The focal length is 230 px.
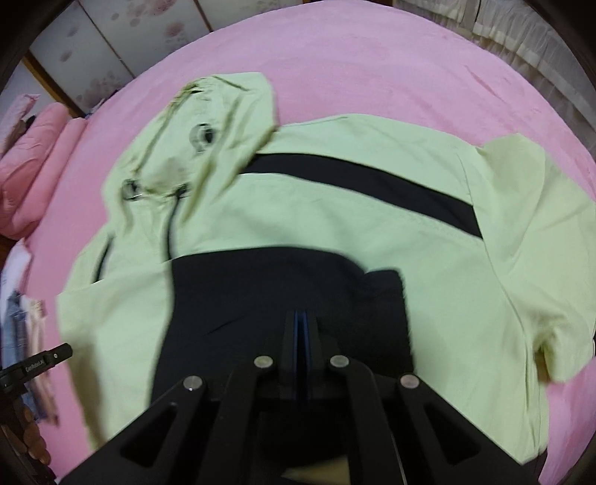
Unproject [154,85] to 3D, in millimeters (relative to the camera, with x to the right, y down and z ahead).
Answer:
(-454, -539, 460)

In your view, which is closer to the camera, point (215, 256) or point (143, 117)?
point (215, 256)

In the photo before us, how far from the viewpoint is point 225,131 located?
21.2 centimetres

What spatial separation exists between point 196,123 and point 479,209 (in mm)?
317

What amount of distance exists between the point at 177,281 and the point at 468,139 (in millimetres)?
310

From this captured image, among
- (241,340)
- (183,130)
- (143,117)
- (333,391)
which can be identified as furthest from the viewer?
(143,117)

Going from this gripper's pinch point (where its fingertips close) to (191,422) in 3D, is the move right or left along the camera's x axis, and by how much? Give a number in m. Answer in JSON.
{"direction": "left", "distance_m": 0.033}

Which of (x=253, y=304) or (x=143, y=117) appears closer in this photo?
(x=253, y=304)

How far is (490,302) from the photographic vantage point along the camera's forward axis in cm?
11.4

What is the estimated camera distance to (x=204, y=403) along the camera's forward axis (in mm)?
61

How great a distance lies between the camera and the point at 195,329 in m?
0.154

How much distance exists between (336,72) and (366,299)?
296 mm

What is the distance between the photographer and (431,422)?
0.050 metres

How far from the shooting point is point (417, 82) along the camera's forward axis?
0.674 feet

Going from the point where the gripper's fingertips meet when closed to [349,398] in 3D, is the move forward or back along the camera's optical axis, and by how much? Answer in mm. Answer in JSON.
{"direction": "back", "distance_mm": 68}

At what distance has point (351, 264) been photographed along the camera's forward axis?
0.147 meters

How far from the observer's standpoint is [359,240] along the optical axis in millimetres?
155

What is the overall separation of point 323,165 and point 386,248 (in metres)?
0.086

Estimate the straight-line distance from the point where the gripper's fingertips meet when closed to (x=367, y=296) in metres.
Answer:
0.044

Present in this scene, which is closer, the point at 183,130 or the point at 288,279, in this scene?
the point at 288,279

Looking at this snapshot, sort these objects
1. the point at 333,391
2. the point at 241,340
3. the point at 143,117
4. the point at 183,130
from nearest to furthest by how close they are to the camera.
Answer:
the point at 333,391 < the point at 241,340 < the point at 183,130 < the point at 143,117

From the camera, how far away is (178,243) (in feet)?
0.618

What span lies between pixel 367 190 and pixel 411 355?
4.75 inches

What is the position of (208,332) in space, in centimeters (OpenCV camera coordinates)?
(-6.5, 5.5, 15.1)

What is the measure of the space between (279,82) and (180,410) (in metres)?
0.352

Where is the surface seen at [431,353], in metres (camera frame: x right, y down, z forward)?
(0.086, 0.062, 0.119)

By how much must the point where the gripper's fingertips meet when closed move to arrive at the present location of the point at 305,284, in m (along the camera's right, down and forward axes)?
(0.004, -0.018, 0.019)
